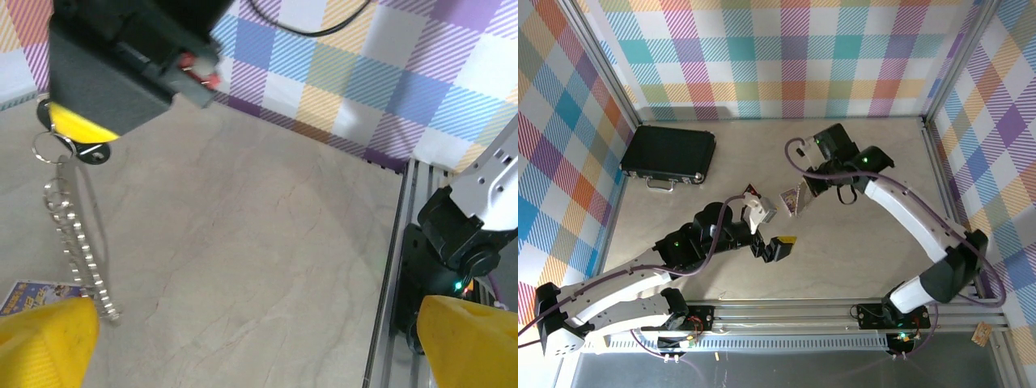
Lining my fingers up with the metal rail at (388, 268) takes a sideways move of 8 inches to the right.
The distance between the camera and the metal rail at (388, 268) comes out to 18 inches.
